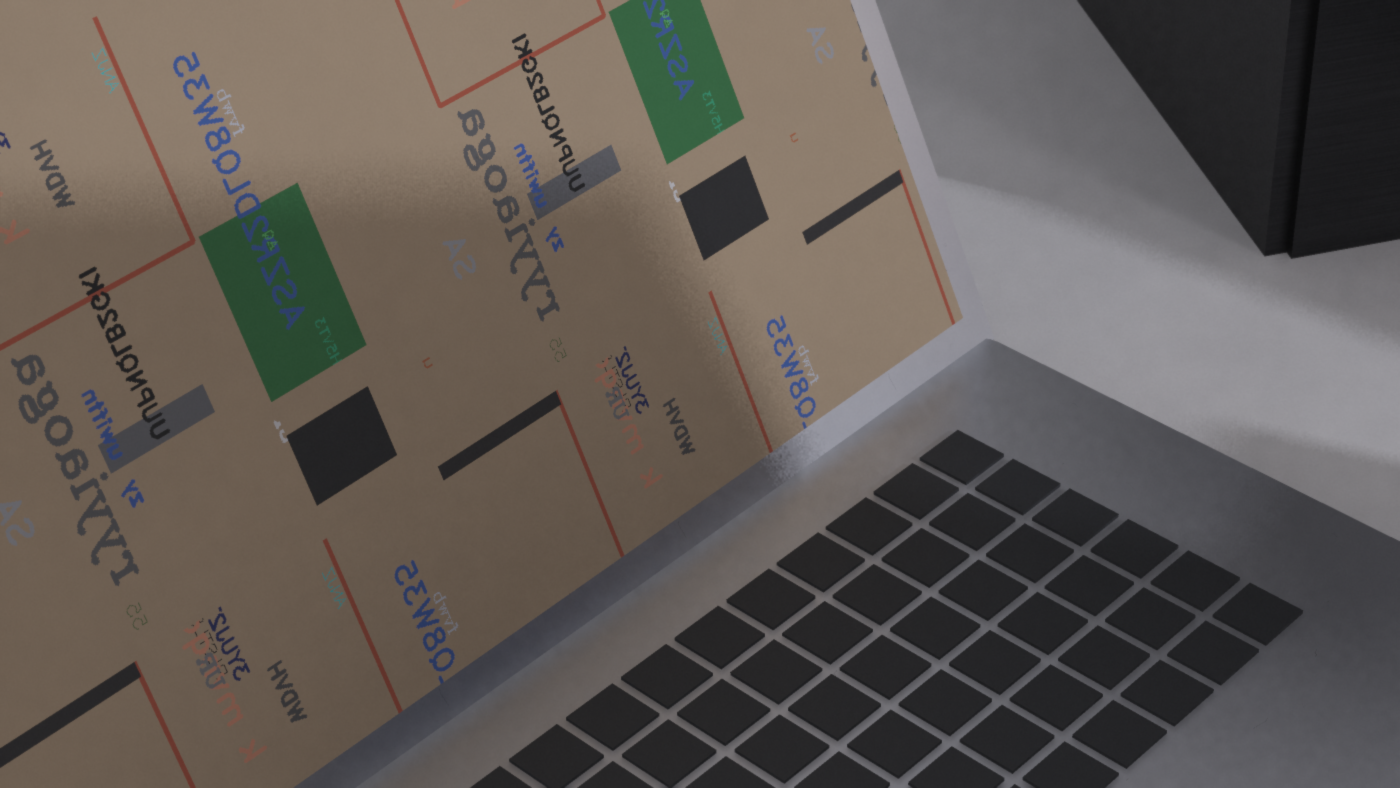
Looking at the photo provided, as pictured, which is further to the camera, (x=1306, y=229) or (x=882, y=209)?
(x=1306, y=229)

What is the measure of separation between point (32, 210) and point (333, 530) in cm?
10.6

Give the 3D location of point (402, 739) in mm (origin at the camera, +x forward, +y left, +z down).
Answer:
(700, 71, 83)

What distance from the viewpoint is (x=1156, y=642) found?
72.1 centimetres

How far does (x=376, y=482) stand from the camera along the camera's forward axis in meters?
0.69

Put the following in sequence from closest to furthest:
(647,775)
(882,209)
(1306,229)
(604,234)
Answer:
(647,775) → (604,234) → (882,209) → (1306,229)

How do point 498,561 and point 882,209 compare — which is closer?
point 498,561

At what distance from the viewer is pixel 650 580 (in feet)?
2.45

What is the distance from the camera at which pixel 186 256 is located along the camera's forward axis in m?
0.66

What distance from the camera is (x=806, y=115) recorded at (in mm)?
779

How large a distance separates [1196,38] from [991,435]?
17.6 centimetres

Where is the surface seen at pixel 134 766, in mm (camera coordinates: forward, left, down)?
(653, 126, 83)

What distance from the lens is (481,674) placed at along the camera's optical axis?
714 mm

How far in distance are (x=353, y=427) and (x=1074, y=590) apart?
187mm

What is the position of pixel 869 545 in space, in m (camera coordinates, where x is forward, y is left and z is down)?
(0.754, -0.044, 0.039)

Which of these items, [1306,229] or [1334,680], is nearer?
[1334,680]

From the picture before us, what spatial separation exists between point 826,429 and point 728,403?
0.04 m

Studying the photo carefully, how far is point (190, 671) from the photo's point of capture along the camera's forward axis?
66.2 centimetres

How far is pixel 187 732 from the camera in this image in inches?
26.04

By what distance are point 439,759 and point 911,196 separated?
0.703 ft

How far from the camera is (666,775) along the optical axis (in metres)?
0.69

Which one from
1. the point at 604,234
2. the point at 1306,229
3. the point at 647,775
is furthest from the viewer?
the point at 1306,229

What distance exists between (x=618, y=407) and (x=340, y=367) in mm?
84
